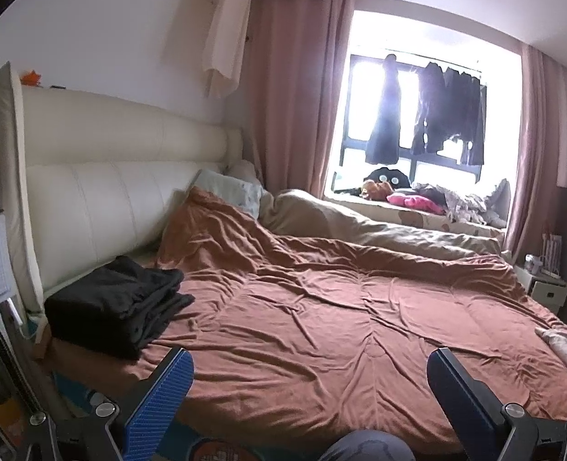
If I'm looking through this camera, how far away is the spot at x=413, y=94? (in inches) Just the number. 86.2
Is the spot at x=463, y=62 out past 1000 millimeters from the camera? Yes.
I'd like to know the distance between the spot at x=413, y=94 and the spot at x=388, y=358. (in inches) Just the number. 97.1
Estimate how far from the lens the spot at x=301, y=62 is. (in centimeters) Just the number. 175.7
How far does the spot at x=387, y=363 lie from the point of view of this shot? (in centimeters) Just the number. 51.4
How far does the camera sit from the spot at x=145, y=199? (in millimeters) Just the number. 1048
